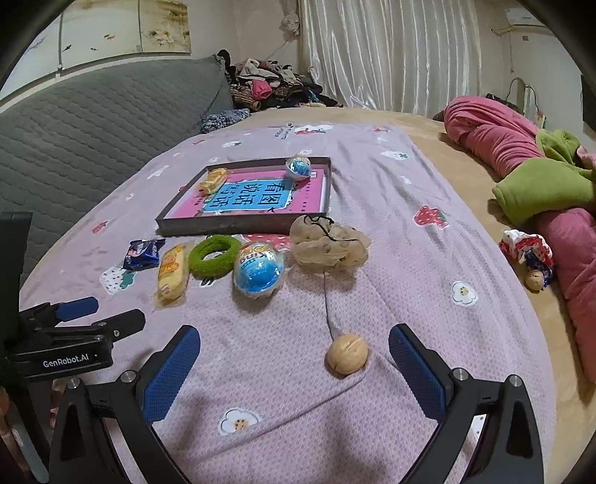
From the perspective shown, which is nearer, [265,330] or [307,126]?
[265,330]

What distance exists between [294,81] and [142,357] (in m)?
2.24

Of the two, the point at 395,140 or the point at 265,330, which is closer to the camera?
the point at 265,330

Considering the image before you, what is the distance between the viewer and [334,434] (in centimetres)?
13.7

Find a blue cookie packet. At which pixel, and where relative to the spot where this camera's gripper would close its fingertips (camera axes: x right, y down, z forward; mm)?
[143,253], offset (-234, -47, 164)

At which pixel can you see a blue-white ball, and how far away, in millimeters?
[298, 166], 403 millimeters

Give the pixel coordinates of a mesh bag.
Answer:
(328, 242)

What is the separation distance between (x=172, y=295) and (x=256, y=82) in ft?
6.36

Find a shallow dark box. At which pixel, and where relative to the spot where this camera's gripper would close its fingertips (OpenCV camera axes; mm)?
[231,225], offset (-101, -90, 211)

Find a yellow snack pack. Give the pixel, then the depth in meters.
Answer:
(213, 180), 0.448 meters

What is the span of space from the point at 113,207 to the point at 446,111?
123.7 centimetres

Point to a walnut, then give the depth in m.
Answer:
(346,353), 0.171 m

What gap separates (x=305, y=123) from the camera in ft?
2.78

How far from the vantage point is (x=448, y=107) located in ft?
2.02

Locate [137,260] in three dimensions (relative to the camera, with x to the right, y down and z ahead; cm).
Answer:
(-24.4, 0.0, 29.0)

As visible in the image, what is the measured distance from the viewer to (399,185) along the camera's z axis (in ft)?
1.31

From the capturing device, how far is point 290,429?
141 millimetres

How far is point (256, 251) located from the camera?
0.22 meters

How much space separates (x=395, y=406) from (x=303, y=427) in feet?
0.24

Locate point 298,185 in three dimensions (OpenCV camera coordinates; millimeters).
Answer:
(5, -146, 434)

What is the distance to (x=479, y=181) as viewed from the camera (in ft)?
1.44

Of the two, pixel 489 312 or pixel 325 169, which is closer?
pixel 489 312

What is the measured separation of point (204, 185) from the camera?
1.450 ft
